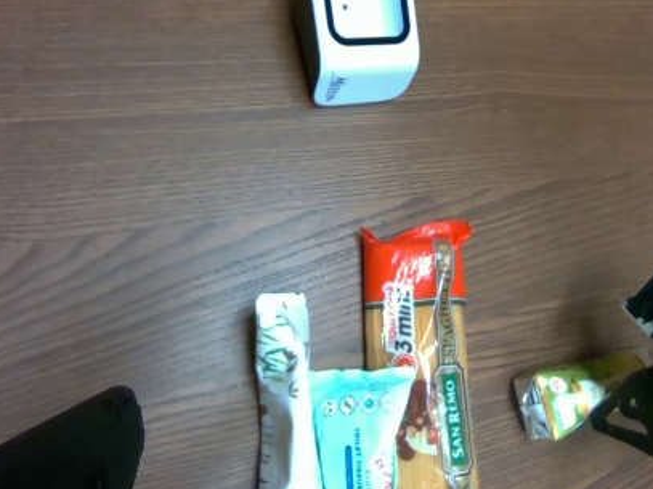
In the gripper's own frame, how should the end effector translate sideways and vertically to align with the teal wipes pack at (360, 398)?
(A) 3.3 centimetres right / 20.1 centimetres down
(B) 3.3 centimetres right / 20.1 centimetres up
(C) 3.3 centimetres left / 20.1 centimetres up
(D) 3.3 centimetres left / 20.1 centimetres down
D
